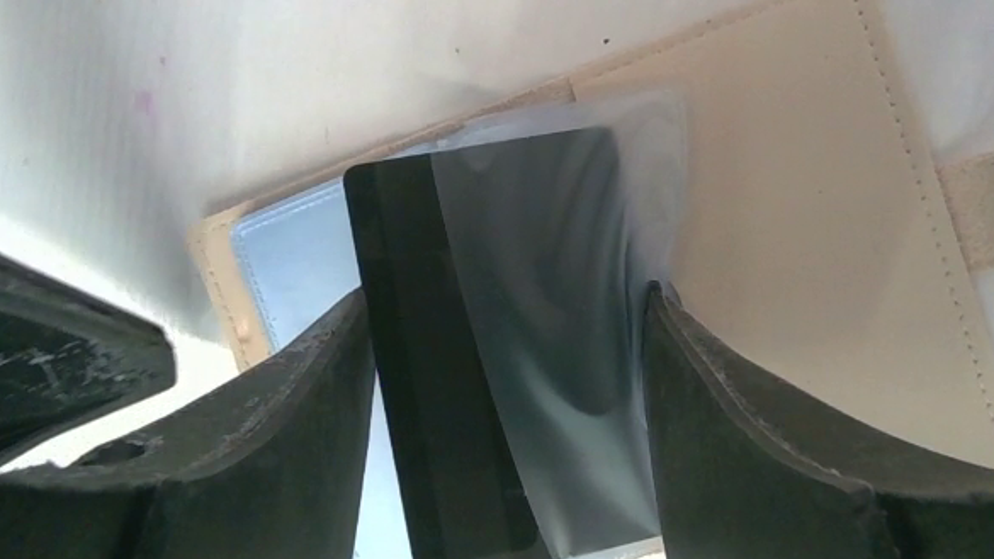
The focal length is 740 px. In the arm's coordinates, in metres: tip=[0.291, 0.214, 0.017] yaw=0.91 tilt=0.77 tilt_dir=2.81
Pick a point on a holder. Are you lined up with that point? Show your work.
Holder: at (797, 189)
Where the gripper would land if lowered vertically: (511, 307)
Gap right in the picture ≈ 0.054 m
Gap up in the picture ≈ 0.025 m
Picture right, in the arm's axes = (cos(yaw), sin(yaw)) = (cos(0.91), sin(0.91)) = (0.614, 0.790)
Picture up, in the arm's axes = (-sin(yaw), cos(yaw)) = (-0.790, 0.614)
Move = gap right * picture right + gap up * picture up = 0.054 * (0.614, 0.790) + 0.025 * (-0.790, 0.614) = (0.013, 0.058) m
Goal = tip + move = (0.291, 0.214) + (0.013, 0.058) = (0.304, 0.272) m
Length of the move = sqrt(0.013^2 + 0.058^2) = 0.059 m
Lined up (within 0.02 m)? 0.059 >= 0.02, so no
